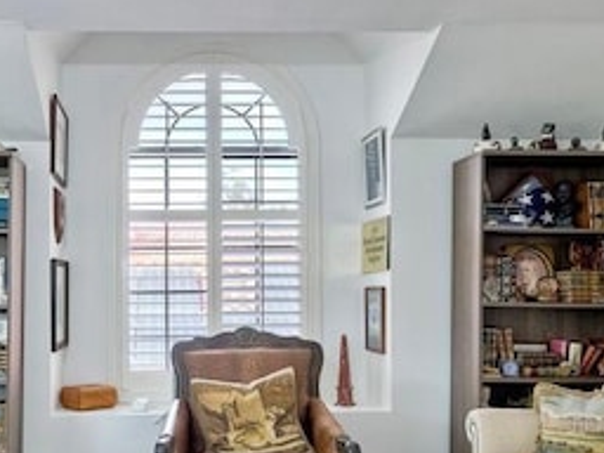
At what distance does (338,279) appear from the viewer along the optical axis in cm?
424

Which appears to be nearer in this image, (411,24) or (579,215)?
(411,24)

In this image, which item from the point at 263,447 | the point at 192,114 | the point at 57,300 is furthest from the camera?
the point at 192,114

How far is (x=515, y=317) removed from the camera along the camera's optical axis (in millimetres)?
4087

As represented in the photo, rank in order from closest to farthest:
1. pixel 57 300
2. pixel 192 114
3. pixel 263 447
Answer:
pixel 263 447 → pixel 57 300 → pixel 192 114

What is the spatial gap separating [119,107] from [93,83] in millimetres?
216

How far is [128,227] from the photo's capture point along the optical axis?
400 cm

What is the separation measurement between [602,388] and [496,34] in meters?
1.82

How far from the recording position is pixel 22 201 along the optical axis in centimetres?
331

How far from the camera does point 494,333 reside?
386cm

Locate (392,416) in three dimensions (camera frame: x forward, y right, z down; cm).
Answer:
(385, 49, 110)

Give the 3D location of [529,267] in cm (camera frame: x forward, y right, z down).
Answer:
(401, 122, 26)

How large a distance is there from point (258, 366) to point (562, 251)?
1.93m

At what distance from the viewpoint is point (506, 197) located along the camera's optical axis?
4.10 meters

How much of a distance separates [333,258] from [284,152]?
73 cm

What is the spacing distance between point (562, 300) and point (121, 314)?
8.17 ft

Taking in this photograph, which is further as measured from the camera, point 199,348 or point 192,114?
point 192,114

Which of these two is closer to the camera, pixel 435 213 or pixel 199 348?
pixel 199 348

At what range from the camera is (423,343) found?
3936mm

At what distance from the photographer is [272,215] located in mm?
4203

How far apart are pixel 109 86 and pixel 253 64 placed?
2.97 feet

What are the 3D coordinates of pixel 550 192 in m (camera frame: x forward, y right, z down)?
(4.02, 1.31, -0.16)

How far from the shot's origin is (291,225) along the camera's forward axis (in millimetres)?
4235
